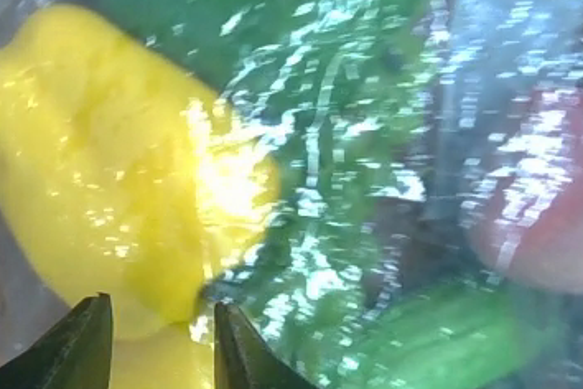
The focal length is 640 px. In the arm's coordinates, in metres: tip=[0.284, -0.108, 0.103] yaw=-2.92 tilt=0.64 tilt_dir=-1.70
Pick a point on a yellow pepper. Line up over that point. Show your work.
Yellow pepper: pixel (132, 187)
Where the gripper would land: (143, 281)
Offset right in the image: about -0.002 m
Offset up in the image: about 0.025 m
Image right, in the arm's axes = (cos(yaw), sin(yaw)) = (cos(-2.92), sin(-2.92)) = (-0.976, -0.220)
Image up, in the arm's axes = (-sin(yaw), cos(yaw)) = (0.220, -0.976)
Move = offset right * image right + offset up * image up = -0.002 * (-0.976, -0.220) + 0.025 * (0.220, -0.976) = (0.007, -0.024) m
Target = tip + move = (0.284, -0.108) + (0.007, -0.024) = (0.291, -0.132) m
Length of the move = sqrt(0.007^2 + (-0.024)^2) = 0.025 m
Lined up before the move (within 0.02 m)? 0.025 >= 0.02, so no
